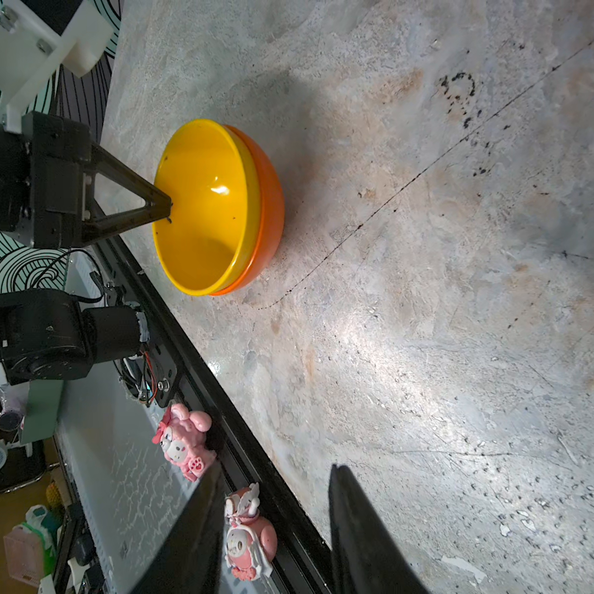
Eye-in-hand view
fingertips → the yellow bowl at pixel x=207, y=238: 22 centimetres
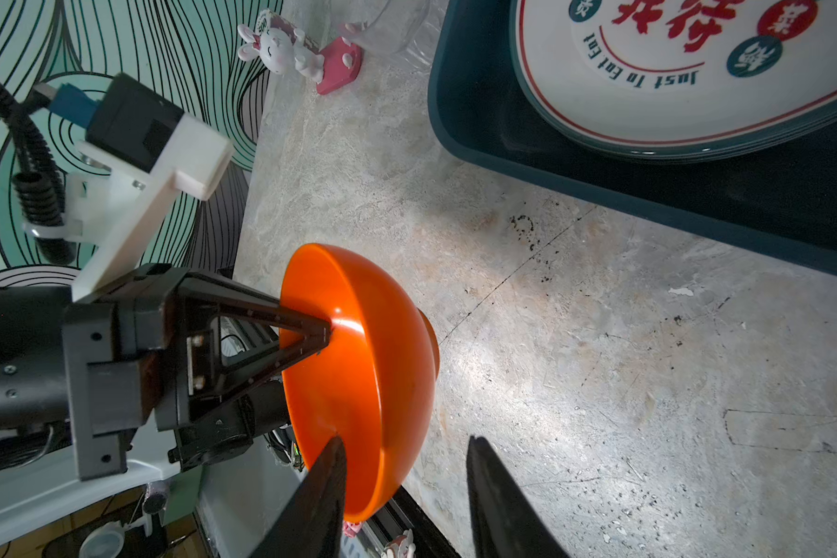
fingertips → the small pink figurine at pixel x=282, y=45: 41 centimetres
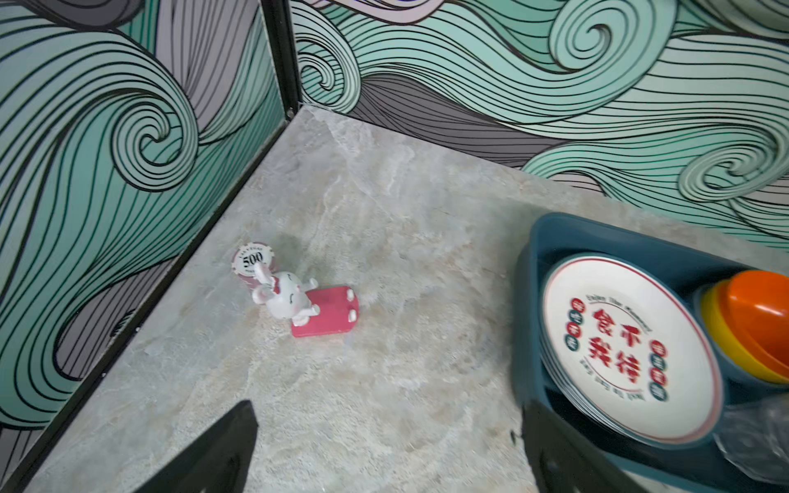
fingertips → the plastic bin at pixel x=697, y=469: 41 centimetres
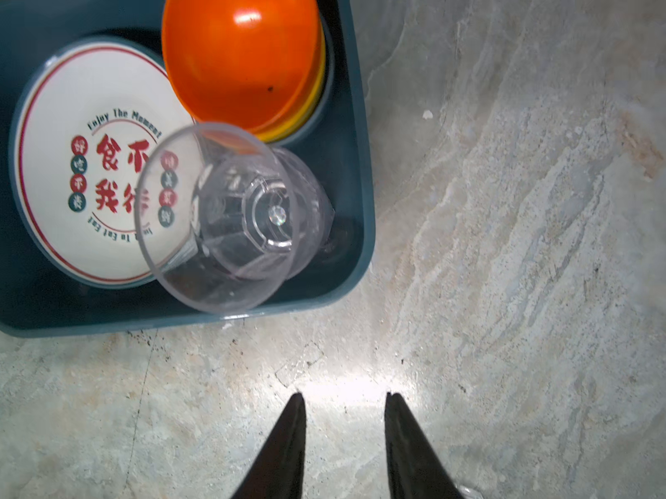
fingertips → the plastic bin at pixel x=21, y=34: 37 centimetres
